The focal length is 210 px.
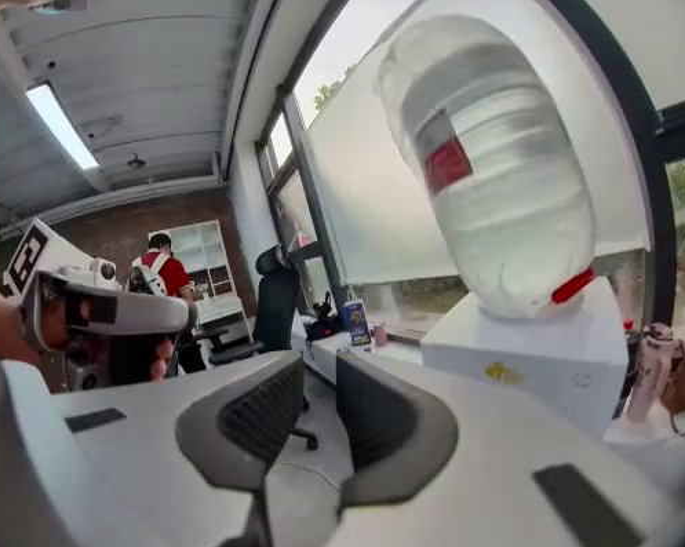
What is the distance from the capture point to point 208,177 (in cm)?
237.5

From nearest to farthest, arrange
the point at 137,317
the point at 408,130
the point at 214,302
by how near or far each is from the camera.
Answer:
1. the point at 137,317
2. the point at 408,130
3. the point at 214,302

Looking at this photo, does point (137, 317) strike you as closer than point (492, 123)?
Yes

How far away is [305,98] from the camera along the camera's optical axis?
126.3 cm

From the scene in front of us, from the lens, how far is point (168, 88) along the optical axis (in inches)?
41.09

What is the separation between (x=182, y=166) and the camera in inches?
88.54

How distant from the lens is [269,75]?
1182 millimetres

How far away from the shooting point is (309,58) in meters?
1.05

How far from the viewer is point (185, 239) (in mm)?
2370

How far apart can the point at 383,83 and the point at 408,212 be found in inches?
30.22

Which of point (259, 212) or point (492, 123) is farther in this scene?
point (259, 212)

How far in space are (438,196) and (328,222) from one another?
1.27 meters

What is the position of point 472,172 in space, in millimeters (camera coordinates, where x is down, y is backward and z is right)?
(-122, -226, 166)

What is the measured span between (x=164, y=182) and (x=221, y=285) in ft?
5.40

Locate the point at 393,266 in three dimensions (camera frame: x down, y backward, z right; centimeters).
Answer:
(-3.7, -118.5, 29.1)

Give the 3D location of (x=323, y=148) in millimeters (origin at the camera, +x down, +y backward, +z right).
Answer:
(-886, -1314, -124)

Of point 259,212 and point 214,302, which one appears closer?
point 259,212

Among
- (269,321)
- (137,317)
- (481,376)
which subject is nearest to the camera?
(137,317)

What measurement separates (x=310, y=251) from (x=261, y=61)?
160.1 centimetres

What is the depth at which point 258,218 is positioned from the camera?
210.8 cm

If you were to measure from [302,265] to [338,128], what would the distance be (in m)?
1.35

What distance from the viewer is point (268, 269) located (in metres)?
1.32

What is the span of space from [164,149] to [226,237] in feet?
4.88
